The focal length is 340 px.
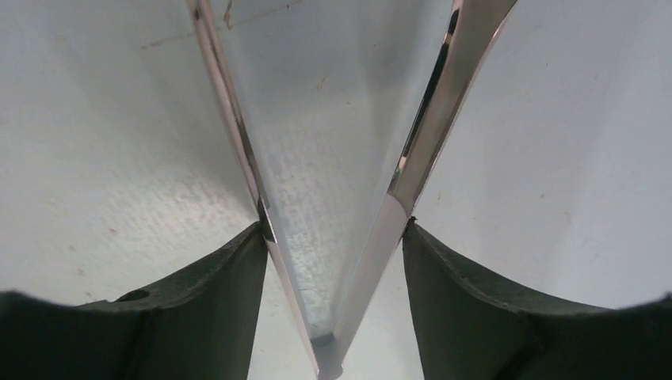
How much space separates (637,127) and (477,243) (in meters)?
0.10

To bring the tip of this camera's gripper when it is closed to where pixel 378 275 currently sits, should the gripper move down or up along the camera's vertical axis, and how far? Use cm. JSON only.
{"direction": "down", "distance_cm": 3.4}

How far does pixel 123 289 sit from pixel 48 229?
4.4cm

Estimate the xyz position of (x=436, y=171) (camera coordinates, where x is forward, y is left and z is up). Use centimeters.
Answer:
(16.4, -4.7, 0.9)

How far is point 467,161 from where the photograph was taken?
16.5 centimetres

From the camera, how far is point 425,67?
0.13 metres

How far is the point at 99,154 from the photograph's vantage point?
12.0 centimetres

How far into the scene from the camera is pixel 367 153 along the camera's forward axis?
148 millimetres

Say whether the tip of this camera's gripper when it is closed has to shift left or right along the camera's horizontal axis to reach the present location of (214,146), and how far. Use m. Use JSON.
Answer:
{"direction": "left", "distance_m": 0.045}

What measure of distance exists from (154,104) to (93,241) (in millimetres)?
70

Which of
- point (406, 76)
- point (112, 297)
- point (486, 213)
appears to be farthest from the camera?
point (486, 213)

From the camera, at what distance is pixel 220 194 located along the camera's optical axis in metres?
0.14

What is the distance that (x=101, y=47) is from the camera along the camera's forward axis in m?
0.10

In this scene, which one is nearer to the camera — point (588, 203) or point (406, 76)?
point (406, 76)

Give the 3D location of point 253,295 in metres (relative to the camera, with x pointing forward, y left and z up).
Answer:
(0.117, 0.029, -0.036)

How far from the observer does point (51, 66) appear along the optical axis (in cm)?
10.1

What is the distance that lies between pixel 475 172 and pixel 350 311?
11.7 centimetres

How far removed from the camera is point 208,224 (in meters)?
0.15

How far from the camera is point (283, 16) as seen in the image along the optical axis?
4.24 inches

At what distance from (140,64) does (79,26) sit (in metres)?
0.02

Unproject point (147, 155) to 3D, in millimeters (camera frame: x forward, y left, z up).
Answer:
(124, 70, 13)

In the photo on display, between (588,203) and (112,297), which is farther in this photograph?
(588,203)

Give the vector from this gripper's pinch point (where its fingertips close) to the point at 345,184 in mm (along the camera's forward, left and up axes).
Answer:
(6, -5, 19)

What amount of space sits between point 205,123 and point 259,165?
0.03 metres

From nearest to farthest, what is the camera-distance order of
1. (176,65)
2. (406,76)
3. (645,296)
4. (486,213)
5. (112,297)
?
(176,65) → (406,76) → (112,297) → (486,213) → (645,296)

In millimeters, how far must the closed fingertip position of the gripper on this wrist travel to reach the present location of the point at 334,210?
15

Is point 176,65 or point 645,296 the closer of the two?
point 176,65
